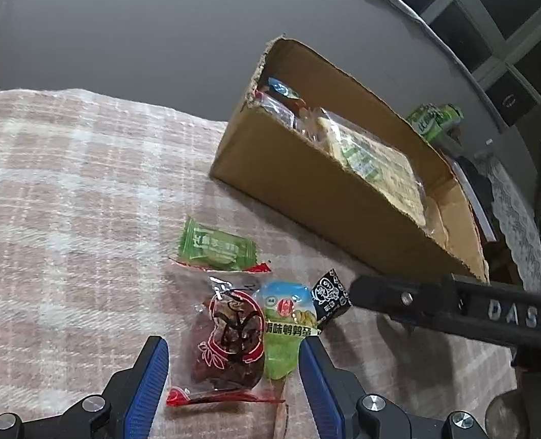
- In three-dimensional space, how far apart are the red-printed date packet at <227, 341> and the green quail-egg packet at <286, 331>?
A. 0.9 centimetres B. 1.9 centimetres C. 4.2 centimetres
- C. 4.2 centimetres
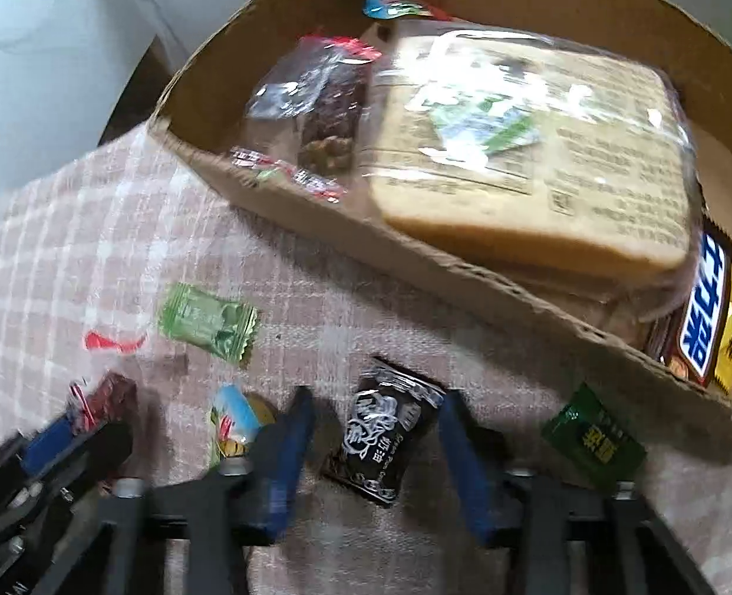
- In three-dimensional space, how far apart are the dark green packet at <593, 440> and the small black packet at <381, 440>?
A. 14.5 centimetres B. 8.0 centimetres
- B. 8.0 centimetres
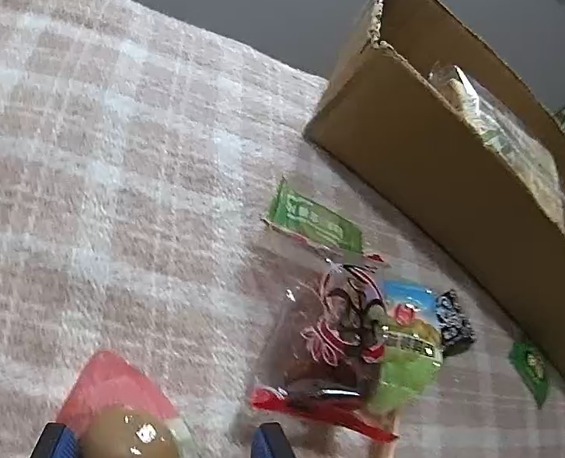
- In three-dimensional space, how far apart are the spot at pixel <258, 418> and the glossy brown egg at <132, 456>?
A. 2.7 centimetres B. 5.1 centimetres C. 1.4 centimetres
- B. 5.1 centimetres
